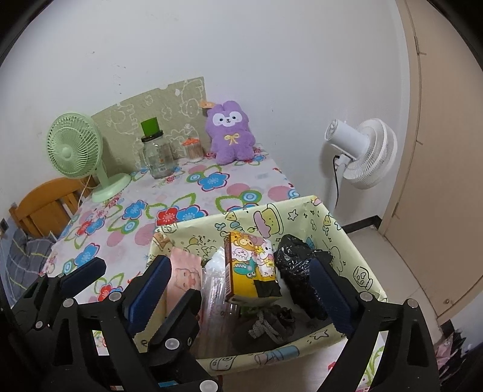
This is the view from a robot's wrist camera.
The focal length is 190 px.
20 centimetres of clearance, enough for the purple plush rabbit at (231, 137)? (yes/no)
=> yes
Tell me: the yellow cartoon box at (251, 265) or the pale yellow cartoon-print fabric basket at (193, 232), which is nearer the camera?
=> the yellow cartoon box
